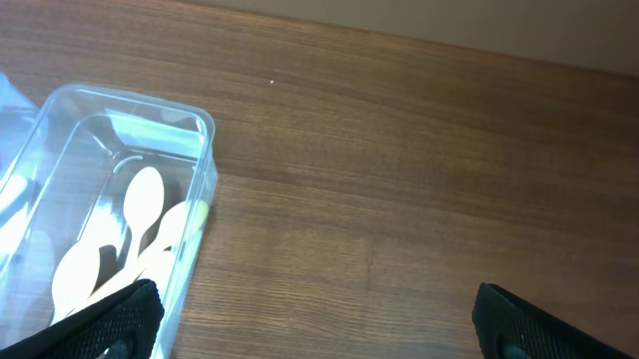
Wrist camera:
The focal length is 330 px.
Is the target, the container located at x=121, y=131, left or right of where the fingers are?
Left.
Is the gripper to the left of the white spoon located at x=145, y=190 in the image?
No.
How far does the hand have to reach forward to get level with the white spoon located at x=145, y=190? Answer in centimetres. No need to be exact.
21 cm.
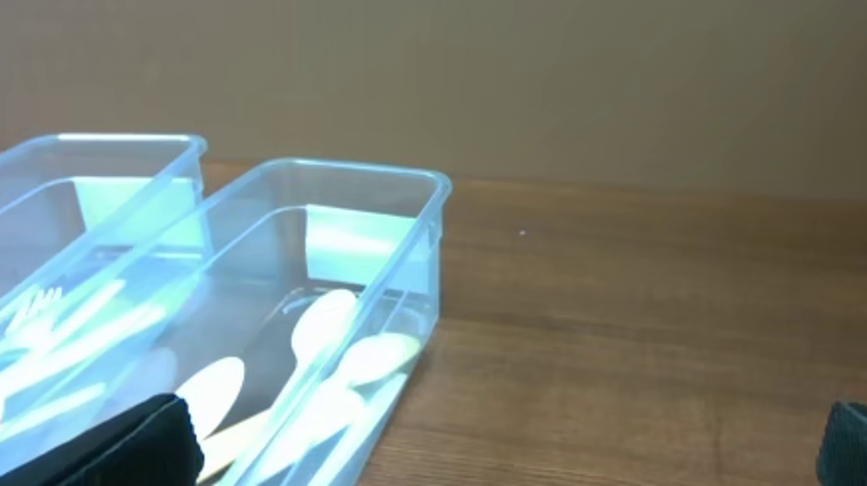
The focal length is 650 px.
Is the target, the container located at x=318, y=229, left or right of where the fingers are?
Left.
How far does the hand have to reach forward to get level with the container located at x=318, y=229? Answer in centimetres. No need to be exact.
32 cm.
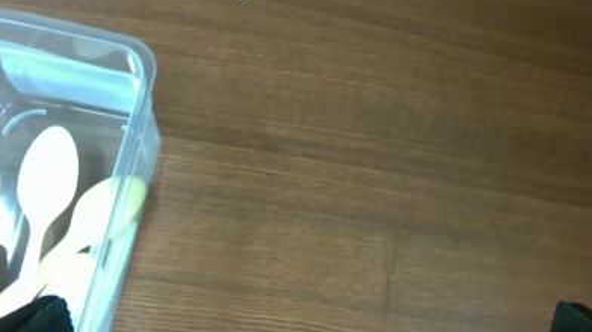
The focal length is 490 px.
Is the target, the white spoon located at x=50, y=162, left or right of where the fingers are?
Left.
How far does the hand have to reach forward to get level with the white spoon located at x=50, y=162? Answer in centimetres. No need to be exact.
21 cm.
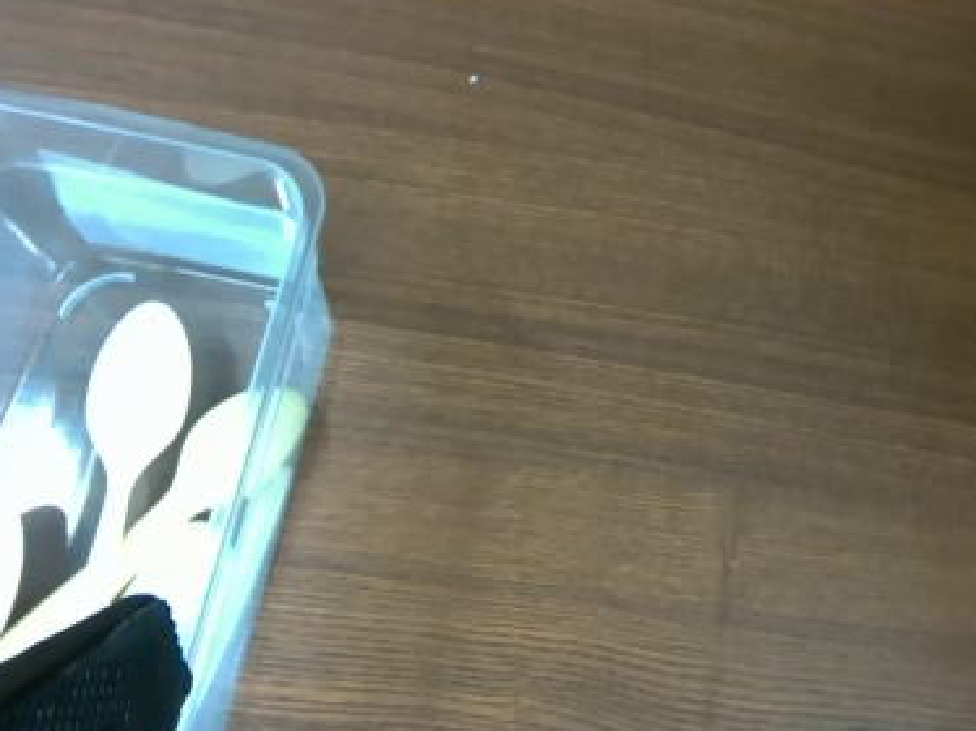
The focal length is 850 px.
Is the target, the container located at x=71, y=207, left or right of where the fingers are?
Left.
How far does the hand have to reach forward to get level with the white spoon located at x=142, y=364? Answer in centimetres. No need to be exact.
21 cm.
